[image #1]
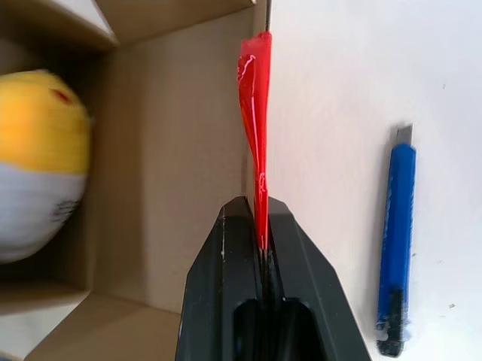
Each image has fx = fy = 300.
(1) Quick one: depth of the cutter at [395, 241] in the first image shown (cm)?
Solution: It's about 16.4 cm away.
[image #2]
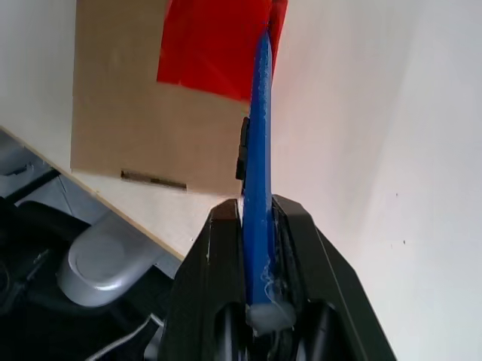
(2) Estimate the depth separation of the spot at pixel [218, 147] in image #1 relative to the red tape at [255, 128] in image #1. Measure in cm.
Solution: 8.0 cm.
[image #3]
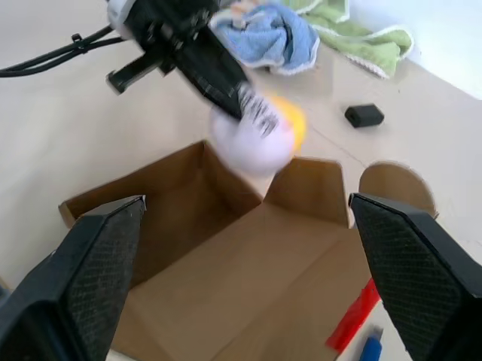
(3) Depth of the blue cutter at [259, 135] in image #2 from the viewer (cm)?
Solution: Depth: 8.3 cm.
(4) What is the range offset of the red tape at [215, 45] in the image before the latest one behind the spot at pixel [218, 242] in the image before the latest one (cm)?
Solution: Roughly 6.4 cm.
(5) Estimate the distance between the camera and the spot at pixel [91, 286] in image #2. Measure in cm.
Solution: Close to 34.0 cm.
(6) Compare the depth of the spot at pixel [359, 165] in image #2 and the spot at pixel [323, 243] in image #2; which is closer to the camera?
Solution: The spot at pixel [323, 243] in image #2 is nearer.
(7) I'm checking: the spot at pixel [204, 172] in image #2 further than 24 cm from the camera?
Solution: no
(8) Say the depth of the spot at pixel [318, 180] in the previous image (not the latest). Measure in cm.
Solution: About 19.8 cm.
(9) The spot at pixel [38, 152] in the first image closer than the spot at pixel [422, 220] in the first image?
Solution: yes
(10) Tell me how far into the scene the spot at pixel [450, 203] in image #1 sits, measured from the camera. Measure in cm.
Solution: 16.6 cm or so.
